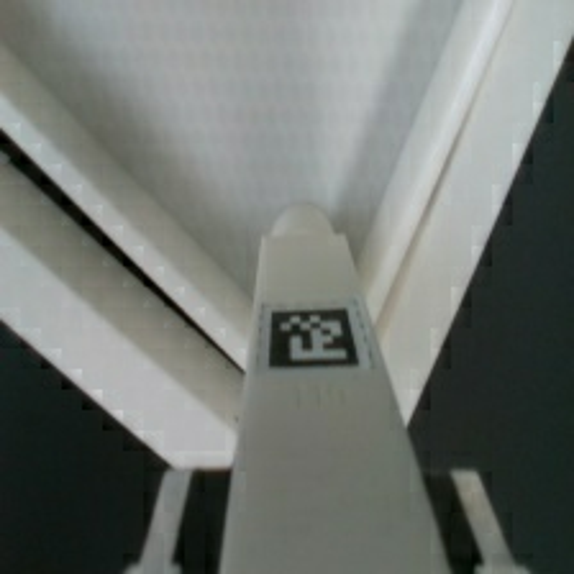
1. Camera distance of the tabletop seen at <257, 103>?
about 16.5 centimeters
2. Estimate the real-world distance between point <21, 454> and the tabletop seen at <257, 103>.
about 15.1 centimeters
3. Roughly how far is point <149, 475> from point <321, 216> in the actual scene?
about 11.1 centimeters
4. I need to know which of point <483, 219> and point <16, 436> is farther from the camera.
point <16, 436>
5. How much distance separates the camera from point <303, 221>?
about 16.4 centimeters
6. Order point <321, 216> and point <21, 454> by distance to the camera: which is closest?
point <321, 216>
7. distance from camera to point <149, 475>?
about 19.9 centimeters
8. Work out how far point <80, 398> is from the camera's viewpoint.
about 19.1 centimeters
